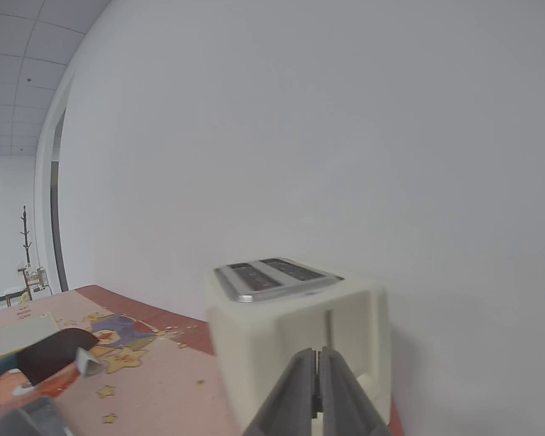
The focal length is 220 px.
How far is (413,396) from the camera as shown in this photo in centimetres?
24.0

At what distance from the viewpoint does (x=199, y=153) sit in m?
0.460

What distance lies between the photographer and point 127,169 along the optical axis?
650 millimetres

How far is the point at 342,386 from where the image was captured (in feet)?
0.198

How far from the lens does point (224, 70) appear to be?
428mm

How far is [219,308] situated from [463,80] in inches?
15.75

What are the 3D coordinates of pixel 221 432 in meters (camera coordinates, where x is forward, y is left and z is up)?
(0.171, 0.068, -0.223)

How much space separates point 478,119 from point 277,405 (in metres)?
0.361

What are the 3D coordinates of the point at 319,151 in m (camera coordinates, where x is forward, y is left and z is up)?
(0.323, -0.068, 0.102)

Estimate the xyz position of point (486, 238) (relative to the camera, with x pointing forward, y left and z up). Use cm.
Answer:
(19.6, -26.9, -2.0)

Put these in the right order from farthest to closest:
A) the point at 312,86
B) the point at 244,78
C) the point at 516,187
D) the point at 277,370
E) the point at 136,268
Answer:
1. the point at 136,268
2. the point at 244,78
3. the point at 312,86
4. the point at 516,187
5. the point at 277,370

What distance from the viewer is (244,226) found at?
39.7 centimetres

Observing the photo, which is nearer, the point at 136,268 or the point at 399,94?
the point at 399,94

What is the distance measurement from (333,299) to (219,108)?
43.6 centimetres

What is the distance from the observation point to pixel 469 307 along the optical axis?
0.675 feet

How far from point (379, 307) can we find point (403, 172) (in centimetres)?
19.9

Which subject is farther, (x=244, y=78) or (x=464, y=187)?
(x=244, y=78)

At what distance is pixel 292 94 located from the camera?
346 millimetres

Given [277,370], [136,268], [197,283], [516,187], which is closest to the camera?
[277,370]

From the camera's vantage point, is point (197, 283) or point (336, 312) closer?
point (336, 312)

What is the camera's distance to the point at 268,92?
37.1 cm

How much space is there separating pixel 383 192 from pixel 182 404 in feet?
1.267

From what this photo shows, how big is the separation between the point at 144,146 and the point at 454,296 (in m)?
0.774
